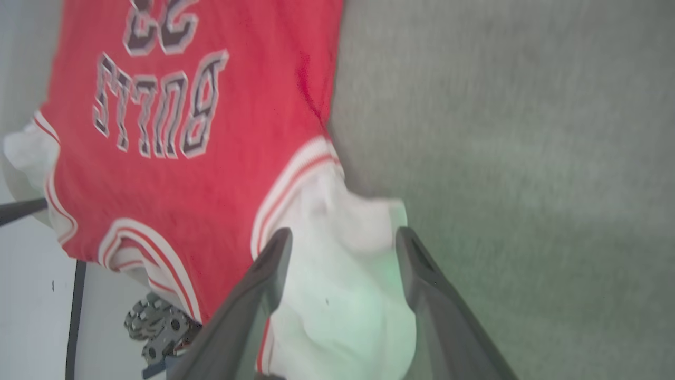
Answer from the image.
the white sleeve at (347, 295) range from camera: 12.0 centimeters
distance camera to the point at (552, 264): 10.6 centimeters
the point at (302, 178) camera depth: 13.3 centimeters
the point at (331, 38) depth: 13.0 centimeters
